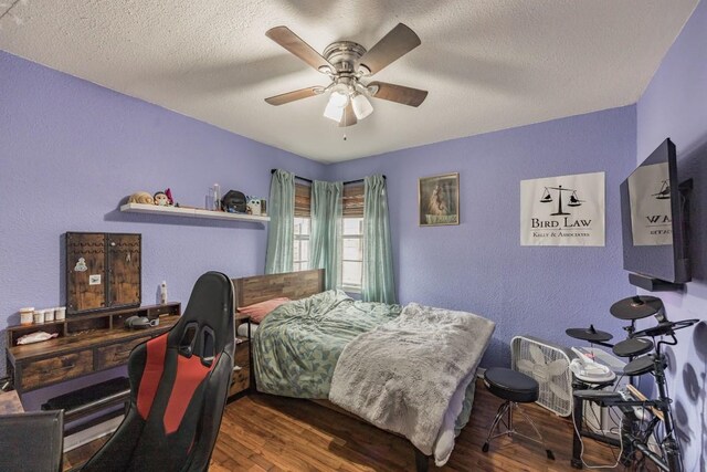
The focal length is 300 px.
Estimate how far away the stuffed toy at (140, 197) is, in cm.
238.1
